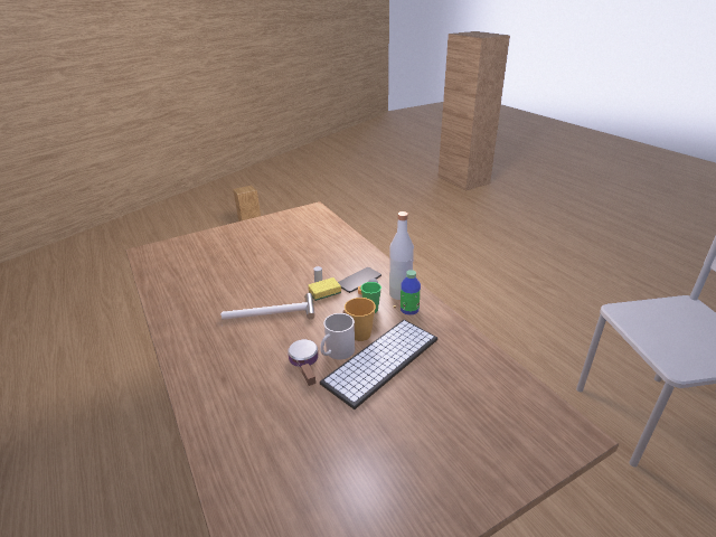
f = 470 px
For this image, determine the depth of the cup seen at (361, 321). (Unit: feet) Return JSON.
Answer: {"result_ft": 4.4}
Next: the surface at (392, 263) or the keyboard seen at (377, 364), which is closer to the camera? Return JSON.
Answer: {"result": "keyboard seen at (377, 364)"}
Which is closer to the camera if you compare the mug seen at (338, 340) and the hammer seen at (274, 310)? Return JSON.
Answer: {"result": "mug"}
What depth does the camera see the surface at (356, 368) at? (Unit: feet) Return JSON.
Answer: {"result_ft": 4.2}
